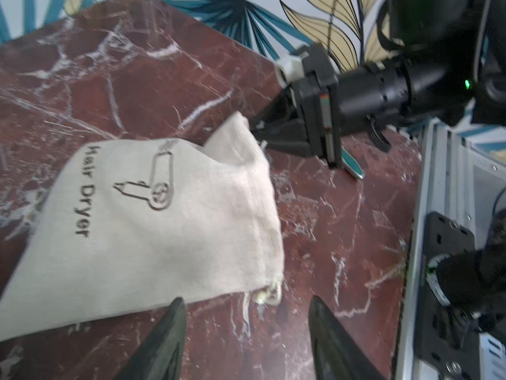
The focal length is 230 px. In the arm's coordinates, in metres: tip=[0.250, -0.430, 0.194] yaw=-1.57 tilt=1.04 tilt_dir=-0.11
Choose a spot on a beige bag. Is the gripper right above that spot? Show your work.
Beige bag: at (160, 224)
Where the gripper would land: (214, 318)
Offset right in the image ≈ -0.059 m
Offset up in the image ≈ 0.064 m
Image right, in the arm's axes = (cos(yaw), sin(yaw)) = (cos(-1.57), sin(-1.57)) = (0.001, -1.000)
Image up, in the arm's axes = (-sin(yaw), cos(yaw)) = (1.000, 0.001)
Move = offset right * image right + offset up * image up = -0.059 * (0.001, -1.000) + 0.064 * (1.000, 0.001) = (0.064, 0.059) m
Goal = tip + move = (0.250, -0.430) + (0.064, 0.059) = (0.314, -0.371) m
Distance to move = sqrt(0.064^2 + 0.059^2) = 0.087 m
Lined up (within 0.02 m)? 0.087 >= 0.02, so no
